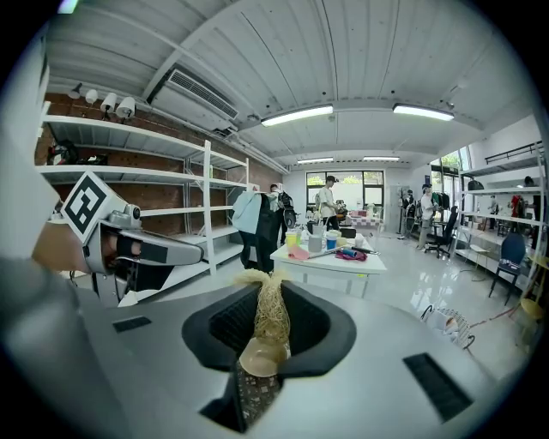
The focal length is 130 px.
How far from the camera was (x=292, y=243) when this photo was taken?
783 millimetres

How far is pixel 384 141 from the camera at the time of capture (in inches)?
102.17

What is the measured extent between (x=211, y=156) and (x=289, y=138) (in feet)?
7.789

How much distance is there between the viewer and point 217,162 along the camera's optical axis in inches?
85.51

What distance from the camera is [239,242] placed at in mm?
2760

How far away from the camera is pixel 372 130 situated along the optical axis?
7.574 ft

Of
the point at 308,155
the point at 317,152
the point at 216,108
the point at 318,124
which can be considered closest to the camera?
the point at 216,108

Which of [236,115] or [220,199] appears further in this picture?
[220,199]

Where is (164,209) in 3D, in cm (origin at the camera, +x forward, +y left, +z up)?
(117.9, 119.3, 8.0)

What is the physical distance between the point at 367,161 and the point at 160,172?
19.995 feet

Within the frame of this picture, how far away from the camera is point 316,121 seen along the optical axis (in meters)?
2.372

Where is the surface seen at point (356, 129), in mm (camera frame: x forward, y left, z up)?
(2406, -1985, 2090)

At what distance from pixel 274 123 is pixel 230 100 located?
90.0 cm

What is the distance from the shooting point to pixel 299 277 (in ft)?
5.761

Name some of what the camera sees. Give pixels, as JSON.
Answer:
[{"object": "brush", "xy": [268, 319]}]

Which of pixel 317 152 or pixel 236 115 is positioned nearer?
pixel 236 115

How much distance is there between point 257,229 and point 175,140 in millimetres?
1486

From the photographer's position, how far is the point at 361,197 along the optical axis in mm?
4481
